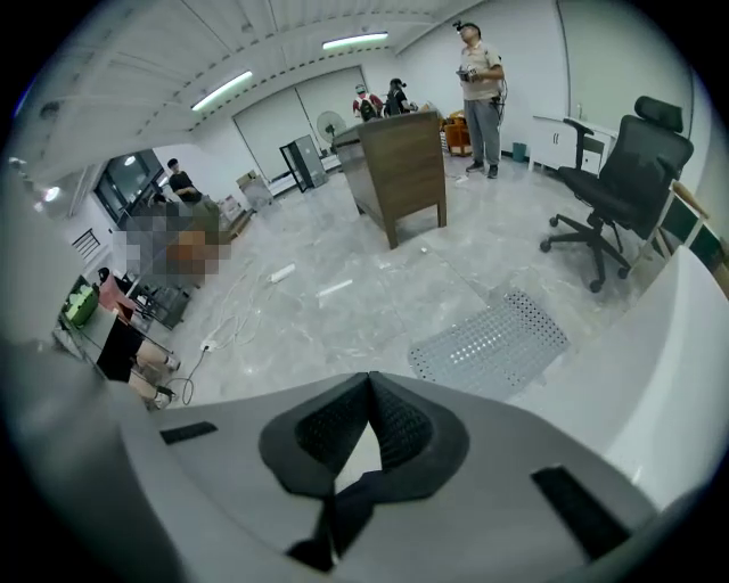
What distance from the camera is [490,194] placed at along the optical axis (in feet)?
4.37

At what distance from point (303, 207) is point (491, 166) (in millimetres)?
2679

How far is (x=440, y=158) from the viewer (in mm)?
822

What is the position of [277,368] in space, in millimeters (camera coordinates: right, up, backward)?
(-491, -411, -810)

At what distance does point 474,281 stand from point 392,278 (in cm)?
44.4

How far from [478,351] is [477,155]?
2.39m

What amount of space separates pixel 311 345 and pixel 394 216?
0.88m

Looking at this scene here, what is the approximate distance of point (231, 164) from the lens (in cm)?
319.6

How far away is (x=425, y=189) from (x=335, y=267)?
0.78 m

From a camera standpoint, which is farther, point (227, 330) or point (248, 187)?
point (248, 187)

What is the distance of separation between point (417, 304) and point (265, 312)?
3.345 ft

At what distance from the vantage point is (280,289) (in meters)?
1.24

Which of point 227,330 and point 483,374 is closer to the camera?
point 483,374

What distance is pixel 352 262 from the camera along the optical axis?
1187mm

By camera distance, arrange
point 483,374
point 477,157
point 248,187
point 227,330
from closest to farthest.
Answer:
1. point 483,374
2. point 227,330
3. point 477,157
4. point 248,187

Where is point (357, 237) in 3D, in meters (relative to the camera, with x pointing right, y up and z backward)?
(-0.107, 0.441, -1.392)

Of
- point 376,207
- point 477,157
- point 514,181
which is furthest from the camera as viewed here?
point 477,157

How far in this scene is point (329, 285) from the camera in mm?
1103

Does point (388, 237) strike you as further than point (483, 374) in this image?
Yes

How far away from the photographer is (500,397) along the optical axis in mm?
473

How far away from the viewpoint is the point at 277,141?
10.947 ft

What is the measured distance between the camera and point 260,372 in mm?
816

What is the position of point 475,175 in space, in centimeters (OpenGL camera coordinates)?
(127.3, 139.0, -167.6)
